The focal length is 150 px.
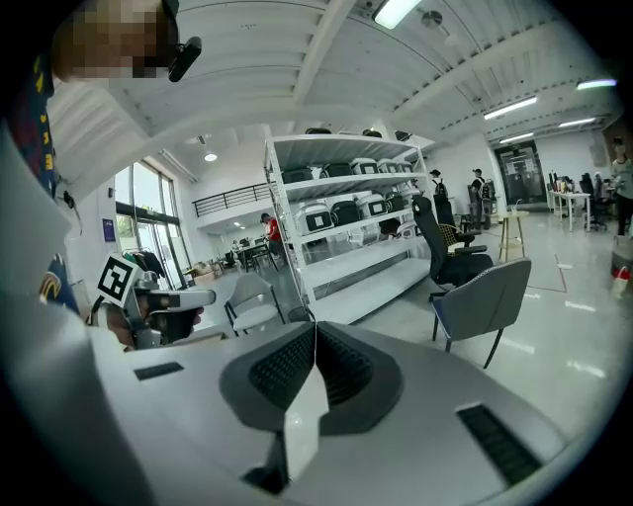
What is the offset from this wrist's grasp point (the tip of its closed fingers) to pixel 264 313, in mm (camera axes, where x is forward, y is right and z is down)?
(1230, -483, 571)

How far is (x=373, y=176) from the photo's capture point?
134.1 centimetres

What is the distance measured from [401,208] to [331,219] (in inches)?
37.91

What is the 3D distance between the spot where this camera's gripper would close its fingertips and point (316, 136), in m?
1.472

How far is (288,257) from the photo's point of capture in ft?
5.581

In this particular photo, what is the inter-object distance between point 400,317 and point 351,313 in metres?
0.526

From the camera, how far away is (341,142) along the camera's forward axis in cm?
131.9

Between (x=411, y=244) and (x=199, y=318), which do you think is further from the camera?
(x=411, y=244)

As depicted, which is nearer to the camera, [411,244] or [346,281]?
[411,244]

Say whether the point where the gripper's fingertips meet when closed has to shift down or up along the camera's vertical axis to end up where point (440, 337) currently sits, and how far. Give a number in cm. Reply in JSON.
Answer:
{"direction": "down", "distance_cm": 68.3}

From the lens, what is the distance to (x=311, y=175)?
1.283 metres

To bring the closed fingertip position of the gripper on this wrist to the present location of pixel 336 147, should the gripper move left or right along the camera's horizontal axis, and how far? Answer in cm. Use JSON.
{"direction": "right", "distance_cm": 24.0}

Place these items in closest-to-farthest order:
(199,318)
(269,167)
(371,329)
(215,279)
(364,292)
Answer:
1. (199,318)
2. (371,329)
3. (269,167)
4. (364,292)
5. (215,279)

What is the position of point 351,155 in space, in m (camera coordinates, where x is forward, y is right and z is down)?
(1.701, 0.467, -1.206)

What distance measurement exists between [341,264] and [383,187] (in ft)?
4.968

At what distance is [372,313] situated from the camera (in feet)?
5.121

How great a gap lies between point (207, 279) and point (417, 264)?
622.2 centimetres

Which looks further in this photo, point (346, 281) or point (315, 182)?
point (346, 281)

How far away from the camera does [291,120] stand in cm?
168.2

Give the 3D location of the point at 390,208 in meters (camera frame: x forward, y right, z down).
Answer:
(1.652, 0.904, -0.500)

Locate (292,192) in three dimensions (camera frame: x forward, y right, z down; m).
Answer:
(1.286, -0.207, -0.517)

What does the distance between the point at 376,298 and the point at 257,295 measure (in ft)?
4.372

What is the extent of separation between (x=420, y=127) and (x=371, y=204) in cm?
310.9

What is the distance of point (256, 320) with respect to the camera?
4.009 feet

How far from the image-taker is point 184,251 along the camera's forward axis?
16.353 ft

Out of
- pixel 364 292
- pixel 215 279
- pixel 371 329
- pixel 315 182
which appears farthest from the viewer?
pixel 215 279

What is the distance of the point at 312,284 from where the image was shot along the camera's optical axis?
3.901ft
